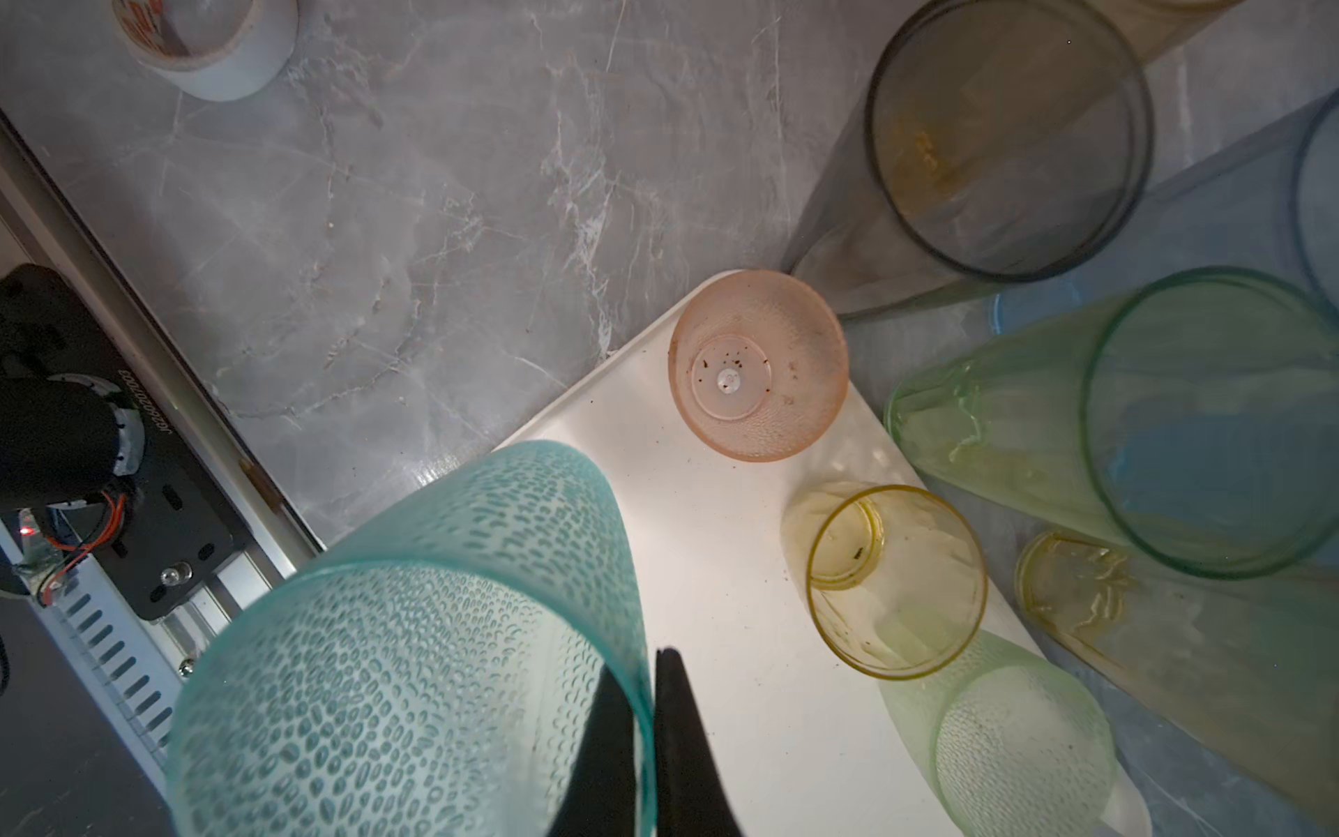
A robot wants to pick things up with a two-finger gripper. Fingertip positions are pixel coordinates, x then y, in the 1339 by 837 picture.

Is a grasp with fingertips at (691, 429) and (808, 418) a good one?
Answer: No

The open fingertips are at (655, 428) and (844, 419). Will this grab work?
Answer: Yes

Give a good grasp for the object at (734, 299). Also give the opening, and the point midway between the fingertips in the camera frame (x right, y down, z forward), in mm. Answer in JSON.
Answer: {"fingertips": [[724, 270], [812, 452]], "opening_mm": 90, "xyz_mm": [54, -19, 220]}

